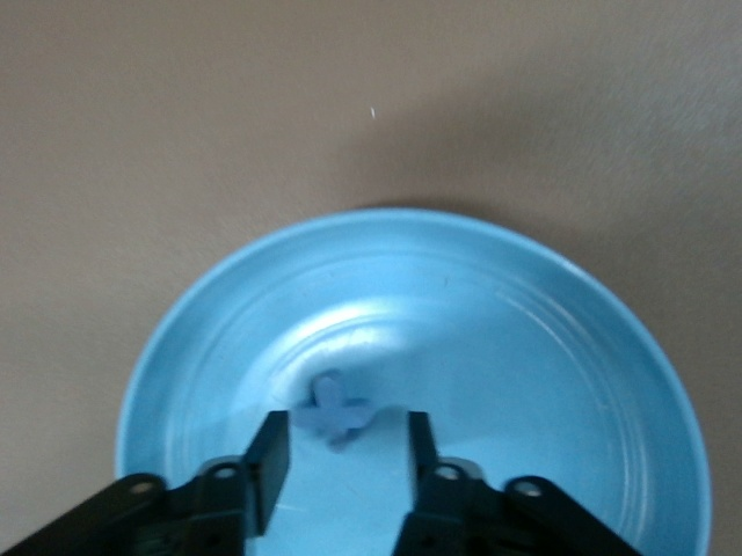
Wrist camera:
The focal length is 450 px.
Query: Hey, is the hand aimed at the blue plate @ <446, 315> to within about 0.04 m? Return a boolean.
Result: false
